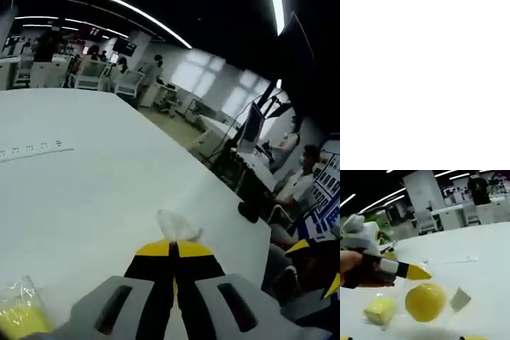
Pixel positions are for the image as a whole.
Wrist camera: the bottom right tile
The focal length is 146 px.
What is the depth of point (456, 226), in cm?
300.9
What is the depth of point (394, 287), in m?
0.59
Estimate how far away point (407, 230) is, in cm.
501.7
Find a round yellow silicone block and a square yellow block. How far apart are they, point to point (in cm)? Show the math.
Round yellow silicone block: pixel (425, 302), depth ≈ 27.4 cm
Square yellow block: pixel (379, 310), depth ≈ 39.8 cm
Offset across the image ≈ 12.0 cm
Depth offset = 39.8 − 27.4 = 12.4 cm
Total distance = √(offset across the image² + depth offset²) = √(12.0² + 12.4²) = 17.3 cm
